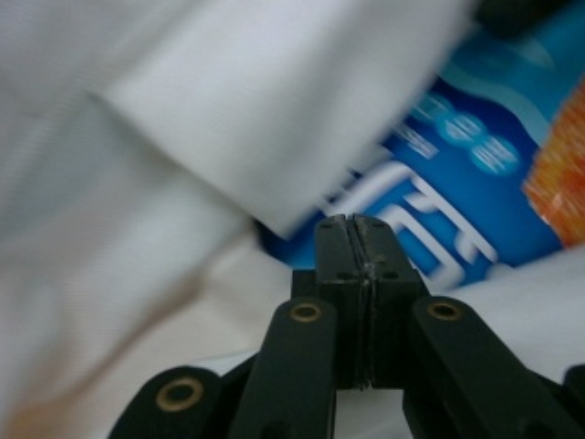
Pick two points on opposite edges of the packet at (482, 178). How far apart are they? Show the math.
Physical size ≈ 8.1 cm
Edge pixels: (443, 68), (514, 266)
Apparent size = sqrt((514 - 443)^2 + (266 - 68)^2) = 210 px
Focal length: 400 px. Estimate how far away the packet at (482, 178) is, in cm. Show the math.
Depth = focal length * physical size / apparent size = 400 * 8.1 / 210 = 15.4 cm
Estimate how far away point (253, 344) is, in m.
0.117
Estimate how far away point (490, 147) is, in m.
0.144
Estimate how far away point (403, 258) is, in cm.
8.7
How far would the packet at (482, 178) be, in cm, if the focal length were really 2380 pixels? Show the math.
Depth = focal length * physical size / apparent size = 2380 * 8.1 / 210 = 91.8 cm
